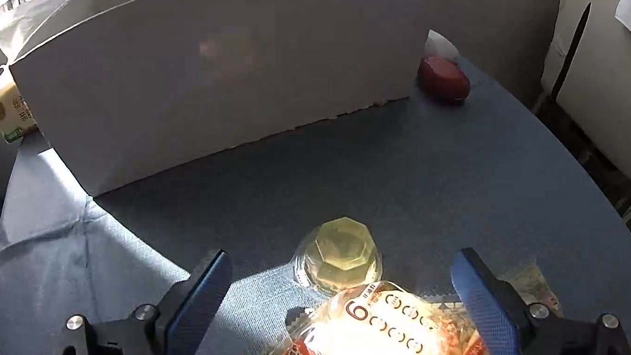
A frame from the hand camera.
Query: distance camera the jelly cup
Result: 12.2 cm
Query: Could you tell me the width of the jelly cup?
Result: 3.2 cm
